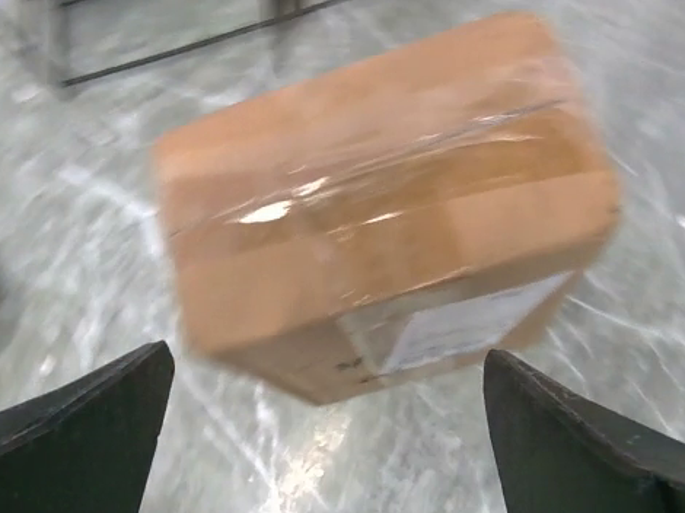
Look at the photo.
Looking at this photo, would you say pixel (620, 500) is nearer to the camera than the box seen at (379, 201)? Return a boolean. True
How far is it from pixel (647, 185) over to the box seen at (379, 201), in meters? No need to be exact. 0.31
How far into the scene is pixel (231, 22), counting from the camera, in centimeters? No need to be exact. 52
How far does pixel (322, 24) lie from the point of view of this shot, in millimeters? 509
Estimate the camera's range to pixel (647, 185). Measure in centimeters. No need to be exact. 43
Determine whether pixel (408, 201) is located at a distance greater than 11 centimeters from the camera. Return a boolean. True
